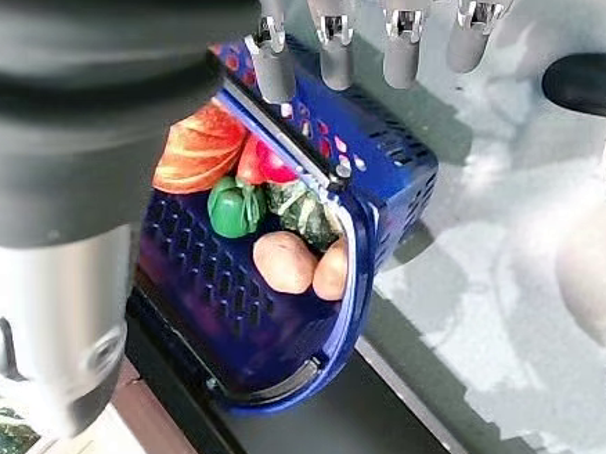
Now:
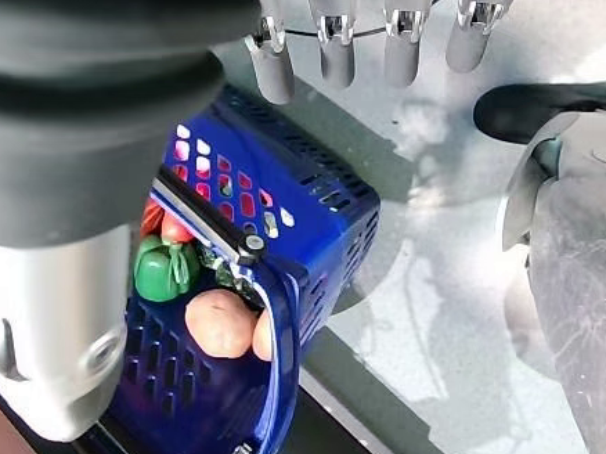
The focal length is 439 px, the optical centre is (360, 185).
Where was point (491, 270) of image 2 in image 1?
[545, 239]
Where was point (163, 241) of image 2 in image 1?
[237, 183]
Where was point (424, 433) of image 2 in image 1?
[460, 393]
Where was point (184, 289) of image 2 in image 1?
[252, 229]
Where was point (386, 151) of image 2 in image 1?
[447, 116]
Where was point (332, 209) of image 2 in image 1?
[397, 163]
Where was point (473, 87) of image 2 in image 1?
[544, 55]
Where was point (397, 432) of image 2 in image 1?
[434, 390]
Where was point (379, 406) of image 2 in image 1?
[419, 363]
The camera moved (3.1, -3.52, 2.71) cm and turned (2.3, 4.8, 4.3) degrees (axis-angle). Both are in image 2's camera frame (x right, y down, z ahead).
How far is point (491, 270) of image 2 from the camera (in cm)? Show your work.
In image 1: (545, 239)
Lens distortion: small
Corrected for the turn = (545, 239) rotated by (-2.3, -4.8, -4.3) degrees = (508, 243)
Parallax in y = 243 − 270 = -27 px
Pixels from centre = 243 − 185 = 58 px
Depth = (focal length × move down − pixels from centre × move ahead) / parallax = (439 × (-3.52) − 58 × 2.71) / (-27) = (-1545.28 − 157.18) / (-27) = -1702.46 / (-27) = 63.1 cm
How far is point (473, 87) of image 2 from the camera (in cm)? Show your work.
In image 1: (544, 55)
Lens distortion: small
Corrected for the turn = (544, 55) rotated by (-2.3, -4.8, -4.3) degrees = (491, 66)
Parallax in y = 66 − 87 = -21 px
Pixels from centre = 66 − 185 = -119 px
Depth = (focal length × move down − pixels from centre × move ahead) / parallax = (439 × (-3.52) − (-119) × 2.71) / (-21) = (-1545.28 − (-322.49)) / (-21) = -1222.79 / (-21) = 58.2 cm
